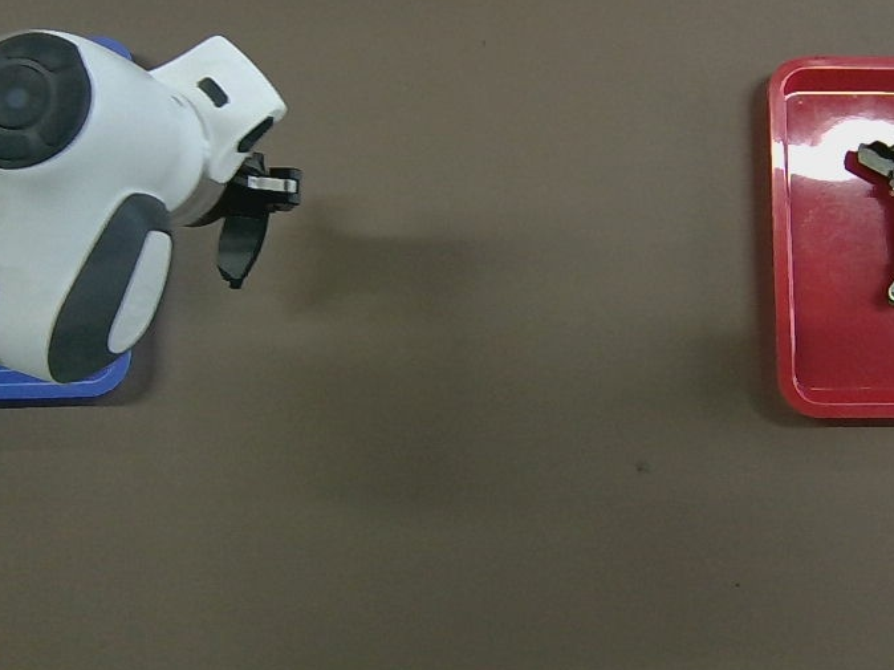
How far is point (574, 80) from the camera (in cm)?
87.7
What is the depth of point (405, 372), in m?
0.843
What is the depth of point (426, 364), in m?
0.844
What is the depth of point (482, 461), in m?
0.836
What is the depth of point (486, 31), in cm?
88.5
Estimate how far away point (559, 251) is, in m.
0.854
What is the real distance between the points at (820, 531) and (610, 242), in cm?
32.4
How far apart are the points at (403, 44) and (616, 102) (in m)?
0.213
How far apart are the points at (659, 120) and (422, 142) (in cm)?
22.9
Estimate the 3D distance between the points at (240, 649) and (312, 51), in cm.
55.6
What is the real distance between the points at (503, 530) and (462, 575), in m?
0.054
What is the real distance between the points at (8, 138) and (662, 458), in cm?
62.2
